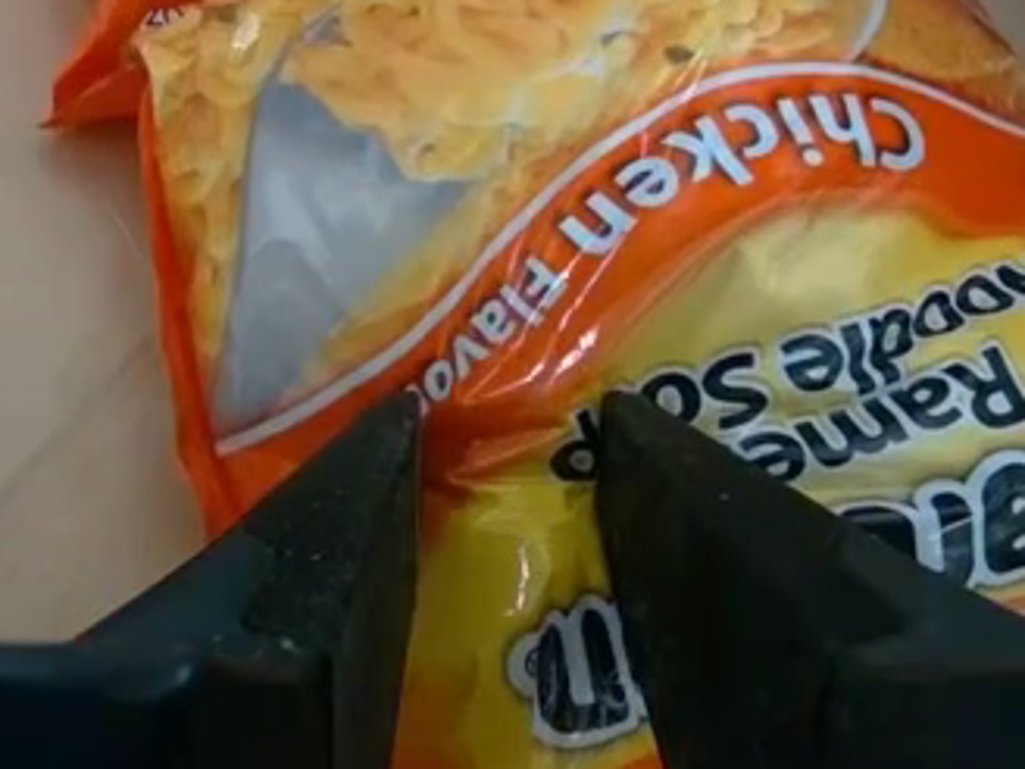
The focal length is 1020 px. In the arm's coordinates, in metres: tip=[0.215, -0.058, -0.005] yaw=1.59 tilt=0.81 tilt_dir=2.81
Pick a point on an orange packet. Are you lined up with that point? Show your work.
Orange packet: at (654, 220)
Spot straight below the gripper: (502, 434)
Gap right in the picture ≈ 0.010 m
Gap up in the picture ≈ 0.020 m
Picture right, in the arm's axes = (cos(yaw), sin(yaw)) = (cos(1.59), sin(1.59)) = (-0.019, 1.000)
Picture up, in the arm's axes = (-sin(yaw), cos(yaw)) = (-1.000, -0.019)
Move = gap right × picture right + gap up × picture up = 0.010 × (-0.019, 1.000) + 0.020 × (-1.000, -0.019) = (-0.020, 0.010) m
Target = tip + move = (0.215, -0.058) + (-0.020, 0.010) = (0.195, -0.048) m
Distance to move = √((-0.020)² + 0.010²) = 0.022 m
Lined up (within 0.02 m)? 0.022 ≥ 0.02, so no
